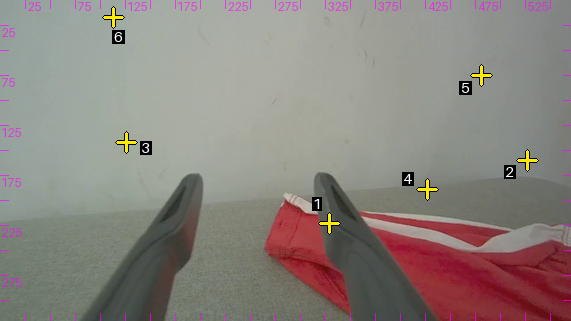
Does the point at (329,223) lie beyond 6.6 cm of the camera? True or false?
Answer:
True
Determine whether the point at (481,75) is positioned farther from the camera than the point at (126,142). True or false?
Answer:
True
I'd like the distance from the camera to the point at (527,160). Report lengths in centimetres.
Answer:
Approximately 76.8 cm.
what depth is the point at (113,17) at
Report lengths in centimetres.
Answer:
About 37.3 cm.
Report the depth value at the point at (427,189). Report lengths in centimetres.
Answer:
Estimated at 47.7 cm.
